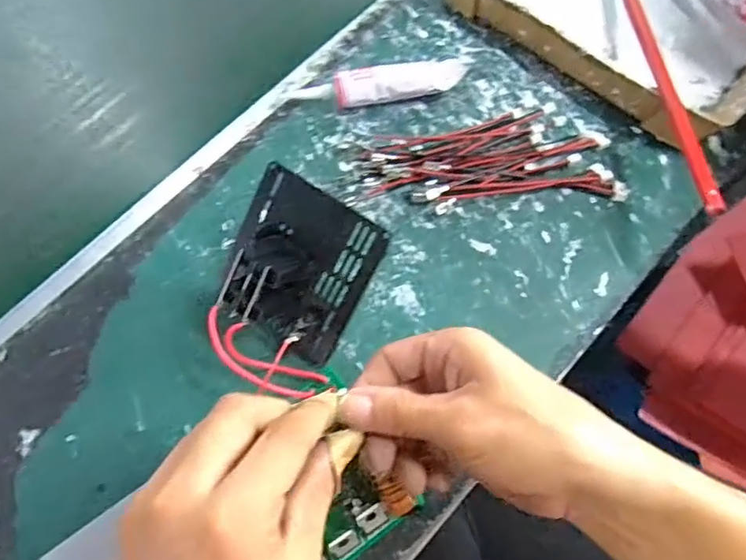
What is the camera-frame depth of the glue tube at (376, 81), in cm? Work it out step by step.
Edges: (285, 100), (466, 70)
Real size parallel to the image plane ≈ 13.4 cm
Apparent size = sqrt((466 - 285)^2 + (100 - 70)^2) = 183 px
Focal length ≈ 570 px
Distance = focal length * real size / apparent size = 570 * 13.4 / 183 = 41.7 cm
